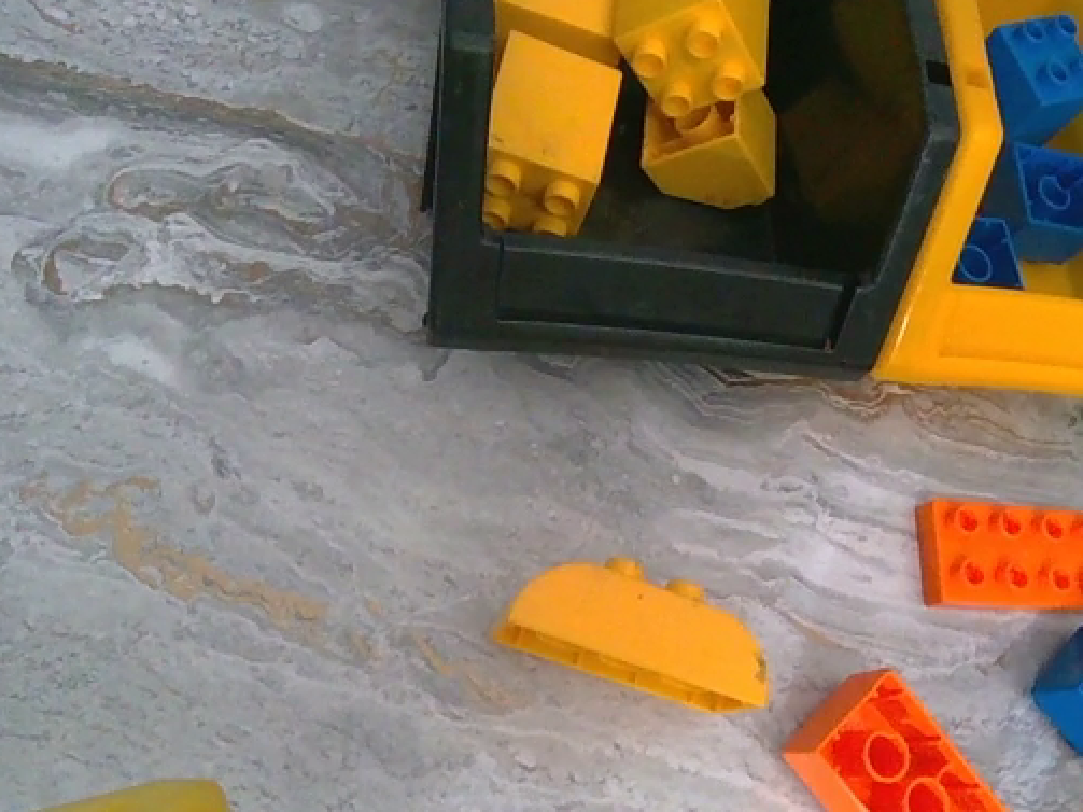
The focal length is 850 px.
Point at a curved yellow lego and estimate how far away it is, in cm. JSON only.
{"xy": [627, 630], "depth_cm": 19.0}
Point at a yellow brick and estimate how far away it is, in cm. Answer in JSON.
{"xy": [696, 48], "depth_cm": 22.2}
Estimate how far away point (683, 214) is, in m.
0.261
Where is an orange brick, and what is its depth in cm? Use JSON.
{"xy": [991, 554], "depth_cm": 25.4}
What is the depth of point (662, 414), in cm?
24.4
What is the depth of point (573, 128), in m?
0.219
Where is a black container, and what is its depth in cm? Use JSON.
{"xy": [791, 283], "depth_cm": 21.6}
